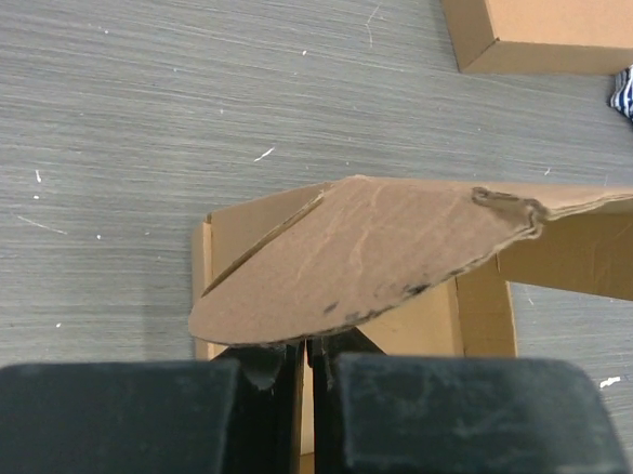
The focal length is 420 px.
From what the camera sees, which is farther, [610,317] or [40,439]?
[610,317]

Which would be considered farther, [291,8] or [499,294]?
[291,8]

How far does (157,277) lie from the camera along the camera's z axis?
342 mm

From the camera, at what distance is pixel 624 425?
3.2cm

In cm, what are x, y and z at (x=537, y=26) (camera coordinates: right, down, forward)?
(24.2, -23.1, 46.7)

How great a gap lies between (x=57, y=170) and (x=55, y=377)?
0.360 metres

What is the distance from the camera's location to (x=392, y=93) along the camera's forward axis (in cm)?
45.8

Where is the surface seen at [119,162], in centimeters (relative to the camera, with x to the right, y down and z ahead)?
(-16.5, -6.2, 35.2)

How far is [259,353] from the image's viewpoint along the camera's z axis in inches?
3.40

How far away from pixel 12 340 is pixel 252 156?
23.8 cm

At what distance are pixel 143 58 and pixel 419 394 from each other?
0.419m

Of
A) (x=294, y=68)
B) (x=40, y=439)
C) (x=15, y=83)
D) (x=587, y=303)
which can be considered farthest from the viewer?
(x=587, y=303)

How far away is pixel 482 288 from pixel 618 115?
39.0 centimetres

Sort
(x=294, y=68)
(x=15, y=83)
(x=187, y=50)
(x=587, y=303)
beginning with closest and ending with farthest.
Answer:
1. (x=15, y=83)
2. (x=187, y=50)
3. (x=294, y=68)
4. (x=587, y=303)

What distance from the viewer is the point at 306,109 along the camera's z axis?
42.0 cm

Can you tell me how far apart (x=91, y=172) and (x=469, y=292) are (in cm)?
33.8

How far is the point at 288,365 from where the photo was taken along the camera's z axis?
0.084m

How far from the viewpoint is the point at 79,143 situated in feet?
1.132

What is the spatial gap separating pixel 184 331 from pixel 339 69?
0.987 ft

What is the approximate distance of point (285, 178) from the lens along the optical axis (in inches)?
15.62

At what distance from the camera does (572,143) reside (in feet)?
1.744

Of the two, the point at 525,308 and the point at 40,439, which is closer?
the point at 40,439

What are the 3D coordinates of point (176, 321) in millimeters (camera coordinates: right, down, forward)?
(-113, 69, 339)
